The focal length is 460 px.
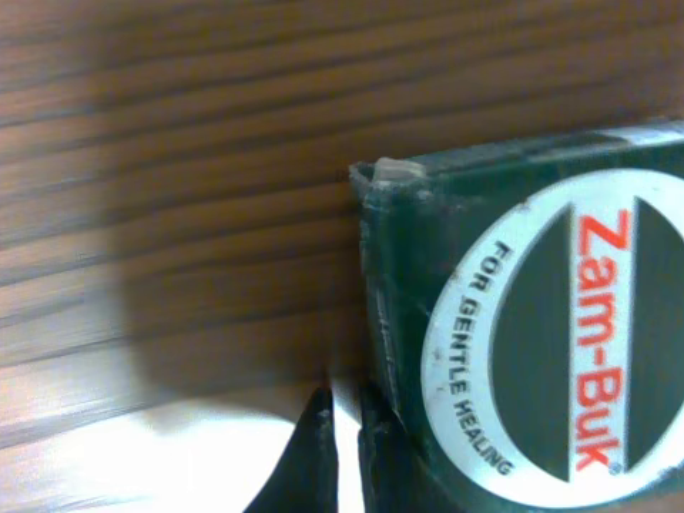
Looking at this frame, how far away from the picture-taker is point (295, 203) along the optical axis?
86 mm

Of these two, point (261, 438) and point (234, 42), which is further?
point (261, 438)

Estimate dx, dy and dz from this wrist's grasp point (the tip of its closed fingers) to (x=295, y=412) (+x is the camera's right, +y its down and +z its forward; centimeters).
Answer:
(-0.7, -0.1, 0.3)

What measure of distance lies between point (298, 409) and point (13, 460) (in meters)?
0.059

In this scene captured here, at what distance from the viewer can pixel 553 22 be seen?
8.3cm

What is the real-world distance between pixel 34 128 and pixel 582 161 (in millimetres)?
89

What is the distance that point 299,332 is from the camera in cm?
9.3

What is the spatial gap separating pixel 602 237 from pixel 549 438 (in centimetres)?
3.6

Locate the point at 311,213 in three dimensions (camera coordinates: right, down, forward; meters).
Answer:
(-0.006, -0.008, 0.087)

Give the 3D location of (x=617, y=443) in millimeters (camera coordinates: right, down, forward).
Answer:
(50, 34, 84)

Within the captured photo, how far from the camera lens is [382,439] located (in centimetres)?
7.0

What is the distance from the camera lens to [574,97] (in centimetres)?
8.8

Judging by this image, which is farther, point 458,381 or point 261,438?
point 261,438

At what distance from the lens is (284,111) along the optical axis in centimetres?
8.1

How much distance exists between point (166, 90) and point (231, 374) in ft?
0.181

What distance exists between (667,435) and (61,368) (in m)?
0.114

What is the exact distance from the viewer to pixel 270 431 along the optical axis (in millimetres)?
98

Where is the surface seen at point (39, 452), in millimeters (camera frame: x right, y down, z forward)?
(-62, 40, 92)

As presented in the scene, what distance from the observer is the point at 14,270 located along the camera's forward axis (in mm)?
82

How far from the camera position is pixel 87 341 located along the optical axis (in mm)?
87

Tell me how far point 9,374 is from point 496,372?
3.55 inches

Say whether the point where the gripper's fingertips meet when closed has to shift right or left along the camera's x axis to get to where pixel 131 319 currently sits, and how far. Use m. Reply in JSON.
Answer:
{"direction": "left", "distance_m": 0.038}

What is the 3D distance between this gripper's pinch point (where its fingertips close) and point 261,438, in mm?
16

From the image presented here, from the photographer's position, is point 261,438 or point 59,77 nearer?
point 59,77
